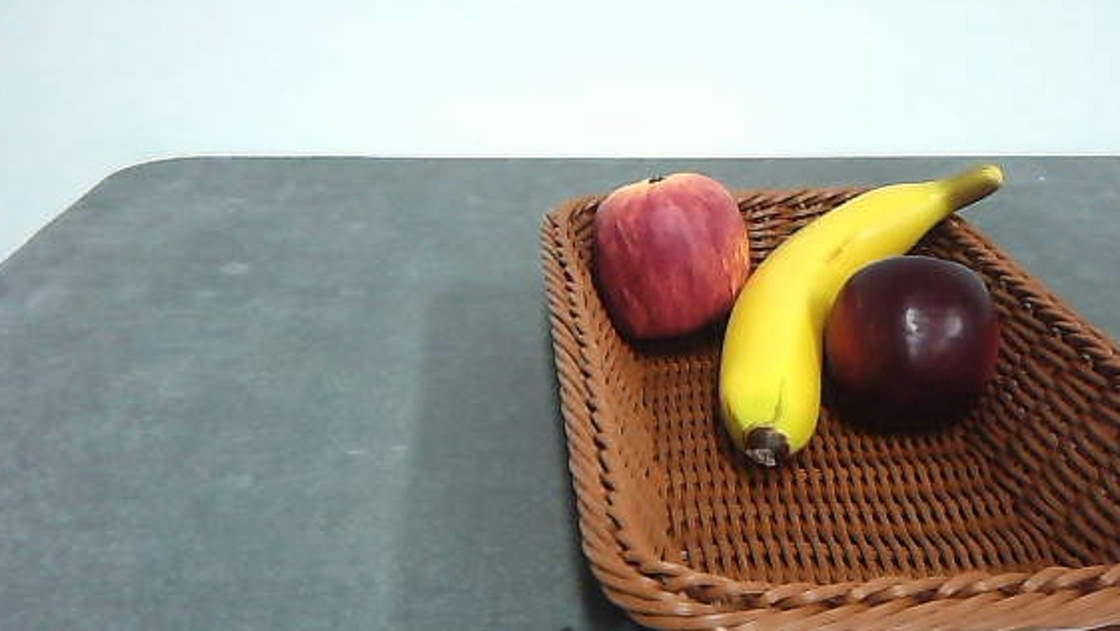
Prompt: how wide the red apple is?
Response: 6.8 cm or so.

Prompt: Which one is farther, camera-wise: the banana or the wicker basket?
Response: The banana, I'd say.

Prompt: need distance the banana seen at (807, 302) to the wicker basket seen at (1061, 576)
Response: approx 18.1 cm

